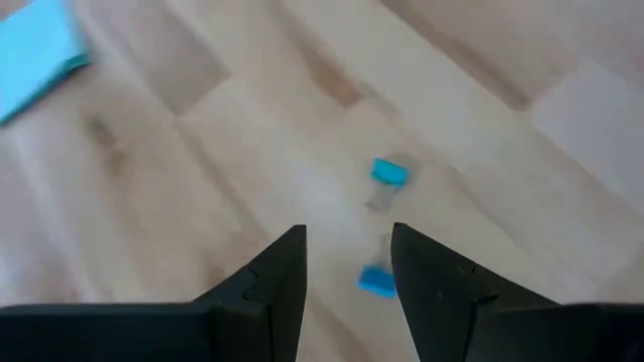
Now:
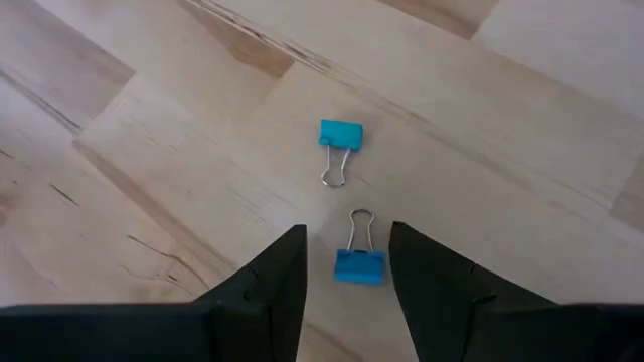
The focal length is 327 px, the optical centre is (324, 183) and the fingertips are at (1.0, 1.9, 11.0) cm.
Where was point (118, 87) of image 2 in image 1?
[215, 84]
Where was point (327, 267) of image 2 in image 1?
[353, 277]
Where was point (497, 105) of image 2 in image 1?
[525, 177]
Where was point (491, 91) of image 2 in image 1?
[524, 163]
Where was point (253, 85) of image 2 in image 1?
[325, 110]
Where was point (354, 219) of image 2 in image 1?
[384, 243]
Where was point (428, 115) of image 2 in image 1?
[463, 172]
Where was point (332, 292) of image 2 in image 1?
[356, 297]
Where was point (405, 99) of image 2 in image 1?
[449, 154]
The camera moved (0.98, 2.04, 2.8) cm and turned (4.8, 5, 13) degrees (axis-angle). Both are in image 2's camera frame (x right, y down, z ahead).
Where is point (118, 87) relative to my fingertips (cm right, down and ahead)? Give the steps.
Same point in image 1: (215, 84)
Lens distortion: small
With the camera's turn undone = (215, 84) rotated by (-4.8, -5, -13) degrees = (168, 141)
Parallax in y = 141 - 87 = 54 px
Pixels from centre = 141 - 183 = -42 px
Depth = (focal length * move down - pixels from centre * move ahead) / parallax = (327 * 2.04 - (-42) * 2.8) / 54 = (667.08 - (-117.6)) / 54 = 784.68 / 54 = 14.5 cm
Right of the camera = (x - centre x) * depth / focal length = (118 - 324) * 14.5 / 327 = -9.1 cm
Down from the camera = (y - centre y) * depth / focal length = (87 - 183) * 14.5 / 327 = -4.3 cm
From the fingertips = (right, down, depth) - fingertips = (-9.1, -4.3, 14.5) - (1.0, 1.9, 11.0) = (-10.1, -6.2, 3.5) cm
Would closing now pinch that exact spot? no
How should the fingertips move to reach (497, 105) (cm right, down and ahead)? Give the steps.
Same point in image 1: (525, 177)
Lens distortion: small
With the camera's turn undone = (525, 177) rotated by (-4.8, -5, -13) degrees = (484, 164)
Parallax in y = 164 - 105 = 59 px
Pixels from centre = 164 - 183 = -19 px
Depth = (focal length * move down - pixels from centre * move ahead) / parallax = (327 * 2.04 - (-19) * 2.8) / 59 = (667.08 - (-53.2)) / 59 = 720.28 / 59 = 12.2 cm
Right of the camera = (x - centre x) * depth / focal length = (497 - 324) * 12.2 / 327 = 6.5 cm
Down from the camera = (y - centre y) * depth / focal length = (105 - 183) * 12.2 / 327 = -2.9 cm
From the fingertips = (right, down, depth) - fingertips = (6.5, -2.9, 12.2) - (1.0, 1.9, 11.0) = (5.5, -4.8, 1.2) cm
Would closing now pinch that exact spot? no
